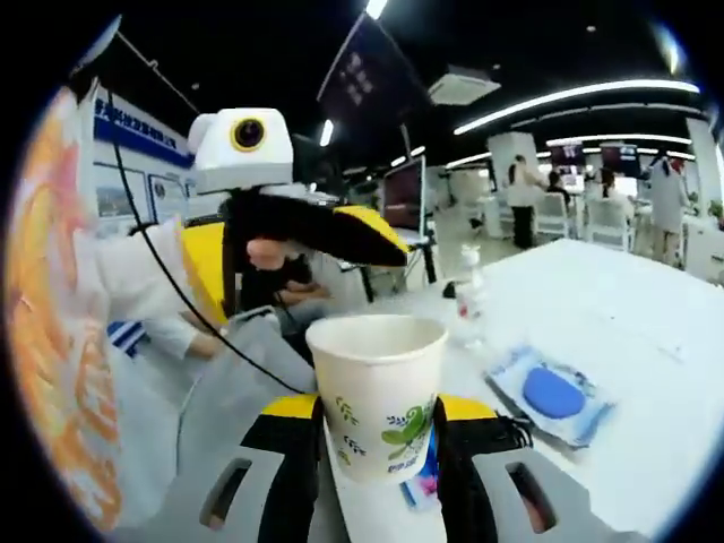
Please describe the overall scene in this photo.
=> A wide-angle view shows a busy indoor office with a dark ceiling, bright strip lights and people in the background. In front is a white table with various items on it, and black, yellow and grey gripper jaws at the bottom edge. On the left, someone's arm is beside another device with a white camera on top.
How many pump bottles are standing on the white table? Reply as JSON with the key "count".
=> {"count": 1}
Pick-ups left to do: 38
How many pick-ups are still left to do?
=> 38 pick-ups
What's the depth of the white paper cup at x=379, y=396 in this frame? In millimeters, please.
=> Approximately 76 mm
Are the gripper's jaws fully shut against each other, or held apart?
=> Held apart, partly open
